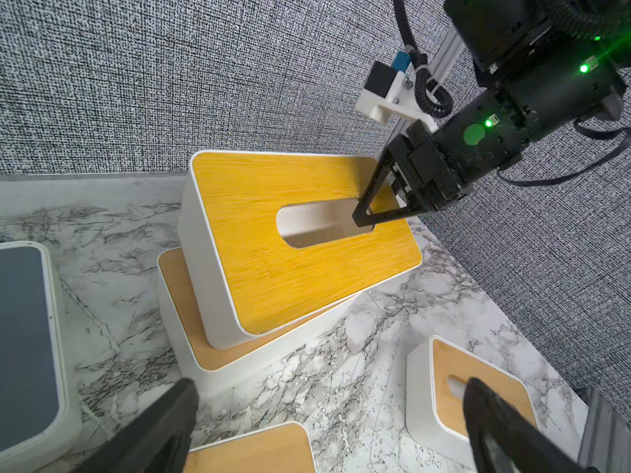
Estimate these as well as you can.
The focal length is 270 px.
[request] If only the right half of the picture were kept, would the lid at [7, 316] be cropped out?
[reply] yes
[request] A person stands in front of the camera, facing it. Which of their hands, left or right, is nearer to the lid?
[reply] right
